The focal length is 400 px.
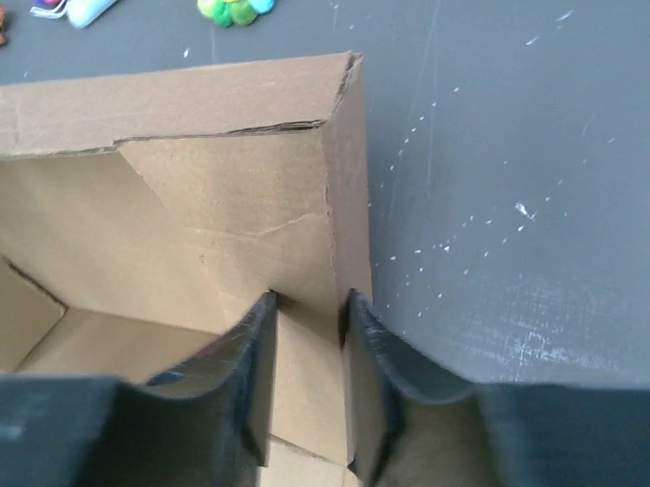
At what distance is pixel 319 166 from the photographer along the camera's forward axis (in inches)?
4.16

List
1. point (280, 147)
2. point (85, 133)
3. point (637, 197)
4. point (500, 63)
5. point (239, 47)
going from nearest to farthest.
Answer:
point (280, 147)
point (85, 133)
point (637, 197)
point (500, 63)
point (239, 47)

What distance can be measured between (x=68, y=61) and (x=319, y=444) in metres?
0.373

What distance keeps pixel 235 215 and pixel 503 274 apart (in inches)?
6.81

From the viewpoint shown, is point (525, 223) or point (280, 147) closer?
point (280, 147)

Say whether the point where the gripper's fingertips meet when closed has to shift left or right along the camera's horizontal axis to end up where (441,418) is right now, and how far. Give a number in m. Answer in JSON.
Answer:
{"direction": "right", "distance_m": 0.017}

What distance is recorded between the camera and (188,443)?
0.167ft

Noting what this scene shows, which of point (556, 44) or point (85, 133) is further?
point (556, 44)

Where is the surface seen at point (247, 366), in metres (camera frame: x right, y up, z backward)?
(-0.016, -0.025, -0.082)

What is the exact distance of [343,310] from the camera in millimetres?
144

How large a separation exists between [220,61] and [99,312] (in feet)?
0.698

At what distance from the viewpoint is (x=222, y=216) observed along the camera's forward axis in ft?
0.424

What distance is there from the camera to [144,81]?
14.4 cm

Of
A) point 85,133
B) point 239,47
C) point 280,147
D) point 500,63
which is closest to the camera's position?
point 280,147

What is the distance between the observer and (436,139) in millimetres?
252

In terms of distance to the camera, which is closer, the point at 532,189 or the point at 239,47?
the point at 532,189

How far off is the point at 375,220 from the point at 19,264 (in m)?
0.244

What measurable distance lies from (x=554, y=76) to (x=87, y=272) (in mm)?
319

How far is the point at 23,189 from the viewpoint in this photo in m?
0.212

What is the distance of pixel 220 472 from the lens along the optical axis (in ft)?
0.199

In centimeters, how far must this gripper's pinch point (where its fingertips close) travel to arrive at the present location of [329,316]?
1.1

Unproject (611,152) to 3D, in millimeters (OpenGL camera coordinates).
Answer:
(164, 54, -224)

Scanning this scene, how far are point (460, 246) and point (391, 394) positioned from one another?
19.4 centimetres

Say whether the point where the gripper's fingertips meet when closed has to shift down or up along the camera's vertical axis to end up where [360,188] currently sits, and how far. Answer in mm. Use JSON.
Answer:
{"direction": "up", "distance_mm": 41}

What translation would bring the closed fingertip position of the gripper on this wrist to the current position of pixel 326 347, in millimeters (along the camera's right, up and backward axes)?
(4, -18, -3)

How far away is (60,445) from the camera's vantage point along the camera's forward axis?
0.030m

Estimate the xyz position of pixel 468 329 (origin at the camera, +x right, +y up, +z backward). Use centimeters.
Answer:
(8.5, -4.9, -23.6)
